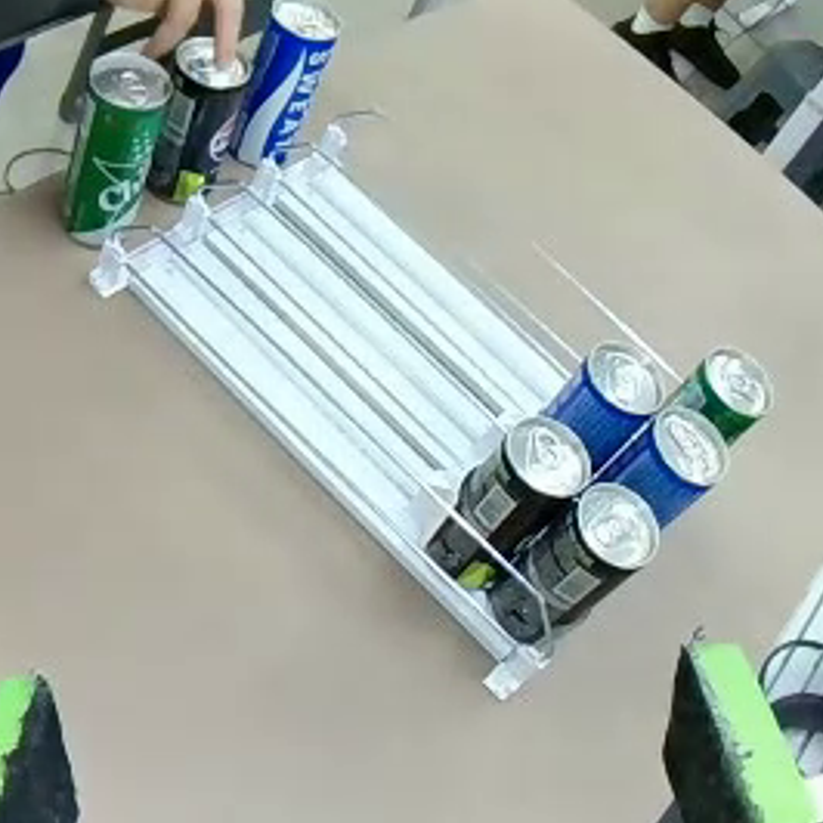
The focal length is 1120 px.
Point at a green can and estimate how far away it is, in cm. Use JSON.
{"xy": [728, 391], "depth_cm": 65.4}
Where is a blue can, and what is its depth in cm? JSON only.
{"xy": [611, 397], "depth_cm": 61.9}
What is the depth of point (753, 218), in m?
1.031
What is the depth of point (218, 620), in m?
0.627
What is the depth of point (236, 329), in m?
0.745
